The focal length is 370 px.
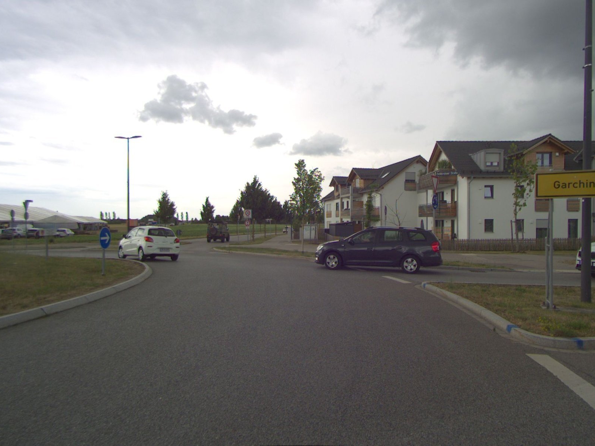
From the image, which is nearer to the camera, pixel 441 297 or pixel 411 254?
pixel 441 297

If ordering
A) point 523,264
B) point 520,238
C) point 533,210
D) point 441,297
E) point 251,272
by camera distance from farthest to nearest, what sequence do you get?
point 533,210 → point 520,238 → point 523,264 → point 251,272 → point 441,297

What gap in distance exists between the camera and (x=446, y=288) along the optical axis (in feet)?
26.8

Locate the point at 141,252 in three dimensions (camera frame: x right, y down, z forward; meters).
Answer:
(-6.36, 1.14, 15.01)

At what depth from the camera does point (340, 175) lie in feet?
193

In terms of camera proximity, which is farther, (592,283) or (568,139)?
(568,139)

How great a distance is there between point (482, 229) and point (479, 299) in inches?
1113

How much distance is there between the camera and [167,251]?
1534 cm

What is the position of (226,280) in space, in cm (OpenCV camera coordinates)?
(-189, 148, 979)

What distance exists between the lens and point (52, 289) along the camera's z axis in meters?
7.59

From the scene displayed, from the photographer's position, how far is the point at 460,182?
3295 centimetres

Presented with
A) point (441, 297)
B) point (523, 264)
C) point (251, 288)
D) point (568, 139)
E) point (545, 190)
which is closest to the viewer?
point (545, 190)

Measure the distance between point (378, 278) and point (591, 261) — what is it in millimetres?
6491

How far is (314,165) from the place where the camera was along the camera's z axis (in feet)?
121

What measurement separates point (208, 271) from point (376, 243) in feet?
18.2

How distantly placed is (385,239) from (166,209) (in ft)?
128

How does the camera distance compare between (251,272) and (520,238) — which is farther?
(520,238)

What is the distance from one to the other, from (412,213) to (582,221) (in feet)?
56.4

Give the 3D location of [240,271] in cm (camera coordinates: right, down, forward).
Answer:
(-183, 147, 1168)

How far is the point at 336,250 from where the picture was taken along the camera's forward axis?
42.2 ft

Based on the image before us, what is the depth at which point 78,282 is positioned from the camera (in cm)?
827

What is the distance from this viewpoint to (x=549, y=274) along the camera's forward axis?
1161 cm

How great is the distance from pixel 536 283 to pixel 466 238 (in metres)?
20.5
